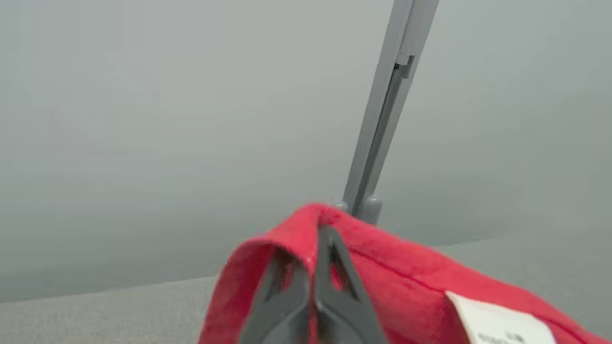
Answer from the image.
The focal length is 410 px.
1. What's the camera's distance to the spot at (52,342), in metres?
Roughly 0.326 m.
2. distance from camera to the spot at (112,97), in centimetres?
Maybe 48.8 cm.
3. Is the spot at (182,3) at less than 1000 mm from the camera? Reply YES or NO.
YES
